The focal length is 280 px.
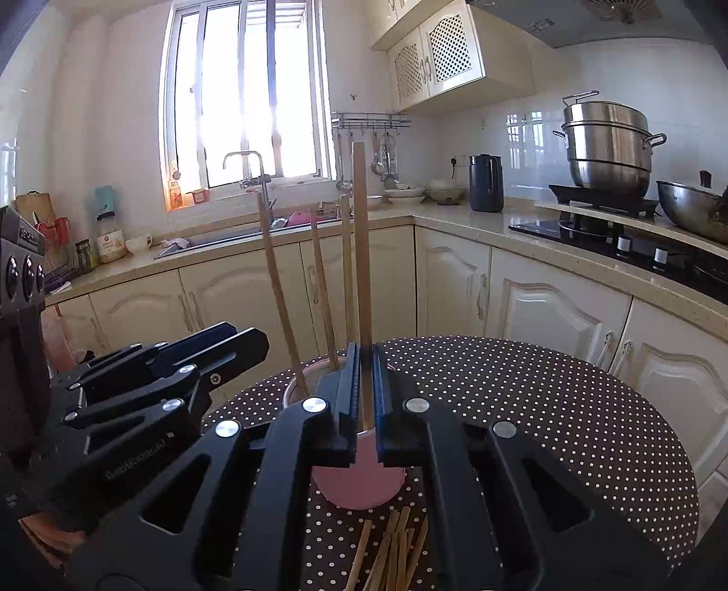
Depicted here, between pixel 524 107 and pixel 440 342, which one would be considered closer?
pixel 440 342

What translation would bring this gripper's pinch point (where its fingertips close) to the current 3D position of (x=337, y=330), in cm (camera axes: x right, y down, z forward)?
(-10.5, 14.9, 87.8)

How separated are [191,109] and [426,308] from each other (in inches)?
59.79

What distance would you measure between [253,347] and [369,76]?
1.615 m

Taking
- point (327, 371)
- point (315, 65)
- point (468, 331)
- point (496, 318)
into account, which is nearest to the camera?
point (327, 371)

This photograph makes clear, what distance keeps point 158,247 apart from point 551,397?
52.82 inches

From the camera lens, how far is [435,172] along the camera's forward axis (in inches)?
60.91

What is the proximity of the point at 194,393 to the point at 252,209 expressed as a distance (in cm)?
133.0

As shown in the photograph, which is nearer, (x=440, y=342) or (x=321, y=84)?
(x=440, y=342)

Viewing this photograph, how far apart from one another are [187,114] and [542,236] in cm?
162.3

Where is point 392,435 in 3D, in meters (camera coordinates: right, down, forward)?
(0.007, 0.043, 0.068)

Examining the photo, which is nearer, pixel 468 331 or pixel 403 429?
pixel 403 429

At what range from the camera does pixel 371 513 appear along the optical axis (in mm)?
161

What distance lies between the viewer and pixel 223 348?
0.382 ft

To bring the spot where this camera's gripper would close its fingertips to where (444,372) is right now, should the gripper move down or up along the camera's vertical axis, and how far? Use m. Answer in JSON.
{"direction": "down", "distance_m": 0.078}

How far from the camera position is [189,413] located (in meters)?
0.069

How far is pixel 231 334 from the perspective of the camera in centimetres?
14.3

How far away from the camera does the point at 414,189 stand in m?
1.349

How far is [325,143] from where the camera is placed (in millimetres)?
1352

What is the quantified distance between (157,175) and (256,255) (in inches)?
32.08

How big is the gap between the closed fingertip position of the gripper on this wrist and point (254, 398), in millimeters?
242

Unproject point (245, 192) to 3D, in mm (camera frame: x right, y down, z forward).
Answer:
(-593, -425, 1241)

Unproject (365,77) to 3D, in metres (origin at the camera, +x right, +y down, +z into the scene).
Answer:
(-0.007, -1.113, 1.245)

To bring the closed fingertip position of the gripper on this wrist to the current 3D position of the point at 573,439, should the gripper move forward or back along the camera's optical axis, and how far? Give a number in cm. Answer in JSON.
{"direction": "forward", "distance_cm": 5.3}

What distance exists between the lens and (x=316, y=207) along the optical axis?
133.1cm

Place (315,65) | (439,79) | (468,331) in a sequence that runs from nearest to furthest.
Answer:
(468,331)
(439,79)
(315,65)

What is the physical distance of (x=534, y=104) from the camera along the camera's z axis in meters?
0.855
